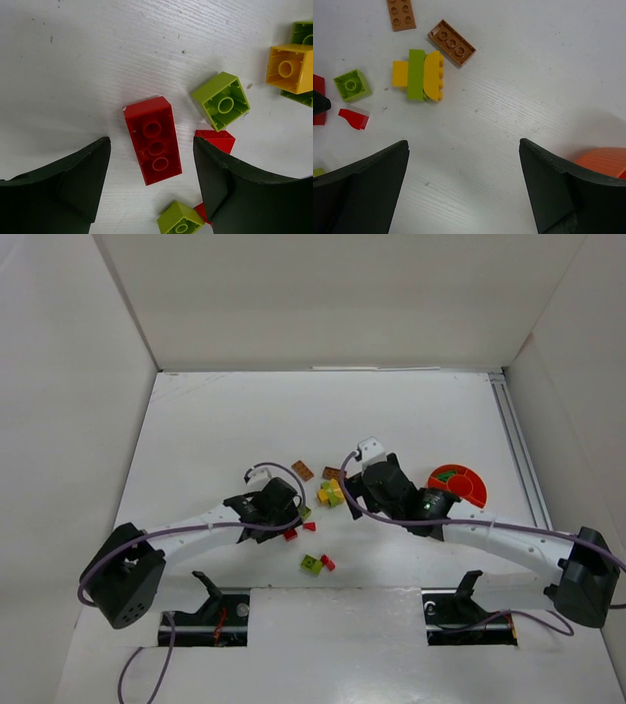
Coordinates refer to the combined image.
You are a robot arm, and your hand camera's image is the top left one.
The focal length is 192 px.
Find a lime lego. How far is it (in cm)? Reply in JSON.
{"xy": [221, 101], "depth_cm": 14.6}
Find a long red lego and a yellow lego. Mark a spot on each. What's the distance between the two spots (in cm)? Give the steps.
Long red lego: pixel (153, 147), depth ~ 14.3 cm
Yellow lego: pixel (292, 69), depth ~ 14.2 cm
Gap across the image ~ 11.9 cm
Depth gap = 14.3 - 14.2 = 0.1 cm
Total distance = sqrt(gap across the image**2 + depth gap**2) = sqrt(11.9**2 + 0.1**2) = 11.9 cm
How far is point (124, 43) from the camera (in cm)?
12.3
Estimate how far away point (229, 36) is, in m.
0.140
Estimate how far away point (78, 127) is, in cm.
13.9
